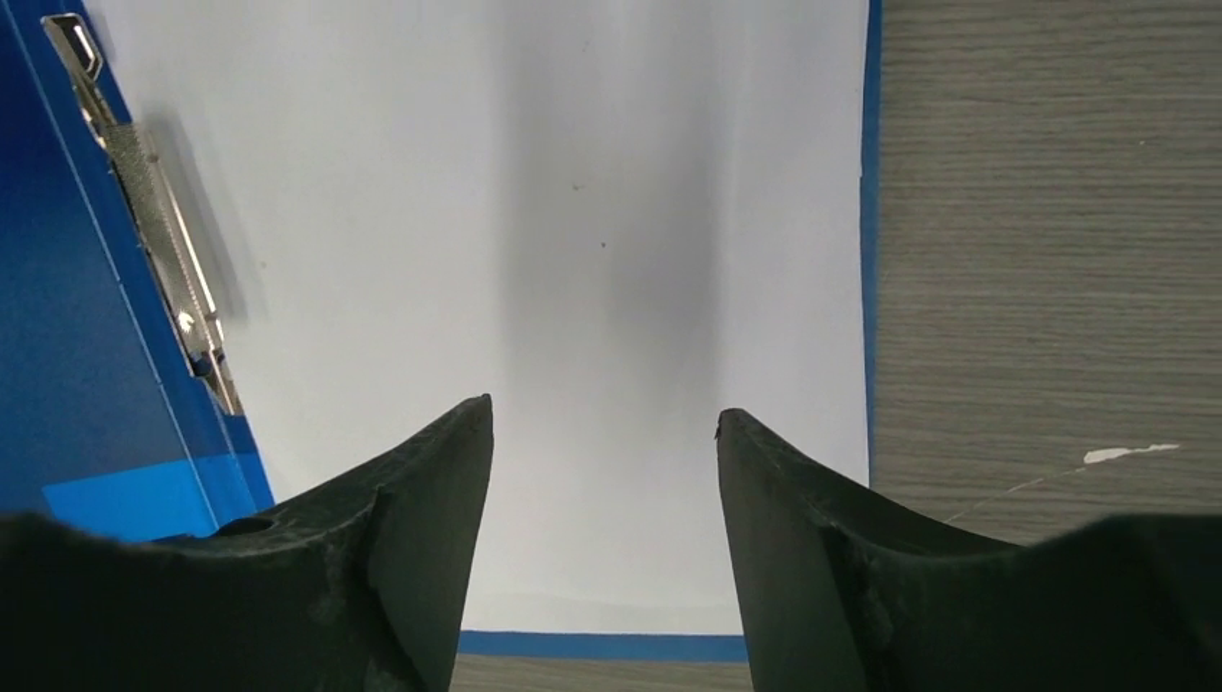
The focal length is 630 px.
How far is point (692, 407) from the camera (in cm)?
20.7
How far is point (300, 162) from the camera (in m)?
0.194
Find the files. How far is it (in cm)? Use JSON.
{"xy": [577, 247], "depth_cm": 19.2}
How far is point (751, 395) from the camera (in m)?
0.203
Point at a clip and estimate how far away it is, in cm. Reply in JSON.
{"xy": [150, 238], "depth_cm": 19.0}
